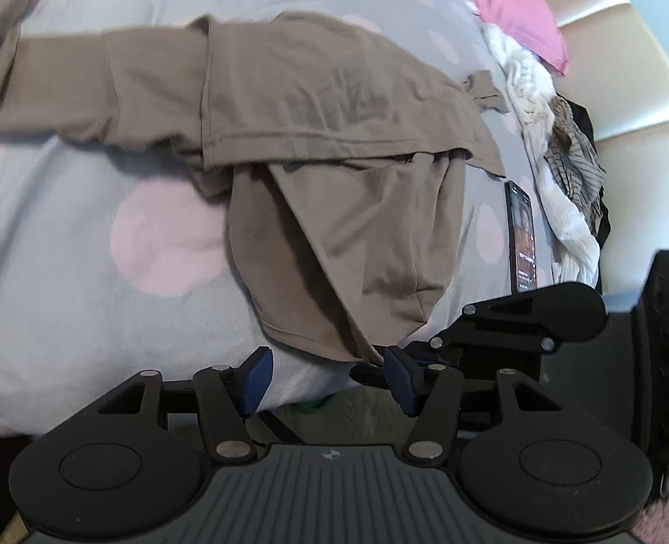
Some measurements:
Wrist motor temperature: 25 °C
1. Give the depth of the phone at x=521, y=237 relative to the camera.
389 mm
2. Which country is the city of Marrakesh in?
Morocco
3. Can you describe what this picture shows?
A black gripper is over a bed with a grey sheet with pink dots, where a brown garment lies near a phone and some other cloth items.
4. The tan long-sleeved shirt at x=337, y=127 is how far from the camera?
201 mm
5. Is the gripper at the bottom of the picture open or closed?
It is open.
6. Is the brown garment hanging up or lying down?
The brown garment is lying down on the bed.
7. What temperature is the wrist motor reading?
The wrist motor is reading 25 °C.
